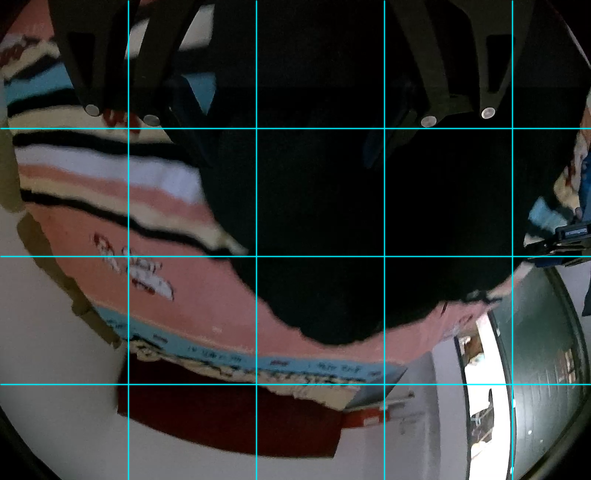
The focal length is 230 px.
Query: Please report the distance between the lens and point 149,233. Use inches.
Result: Around 15.1 in.
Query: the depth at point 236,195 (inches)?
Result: Around 9.0 in.
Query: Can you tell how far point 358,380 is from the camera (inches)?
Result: Around 39.3 in.
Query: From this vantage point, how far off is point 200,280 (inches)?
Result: Around 18.7 in.
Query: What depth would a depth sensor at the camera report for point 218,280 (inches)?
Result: Around 18.5 in.
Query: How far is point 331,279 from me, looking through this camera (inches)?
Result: Around 11.3 in.
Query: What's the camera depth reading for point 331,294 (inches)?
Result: Around 11.6 in.
